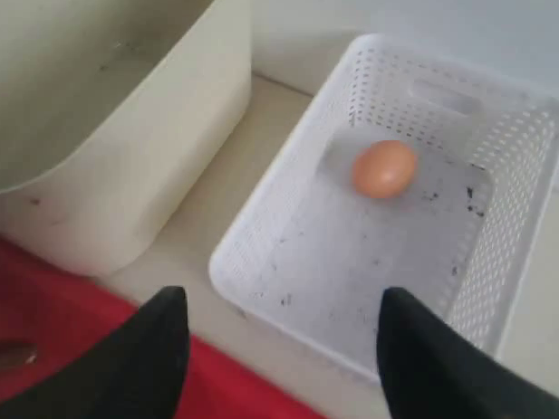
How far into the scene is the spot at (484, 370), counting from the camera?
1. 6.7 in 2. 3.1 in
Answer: 2.
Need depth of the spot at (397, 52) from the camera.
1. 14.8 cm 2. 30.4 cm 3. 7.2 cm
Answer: 2.
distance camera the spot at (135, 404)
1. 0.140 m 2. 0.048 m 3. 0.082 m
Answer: 3.
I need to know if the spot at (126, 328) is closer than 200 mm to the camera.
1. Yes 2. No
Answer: 1.
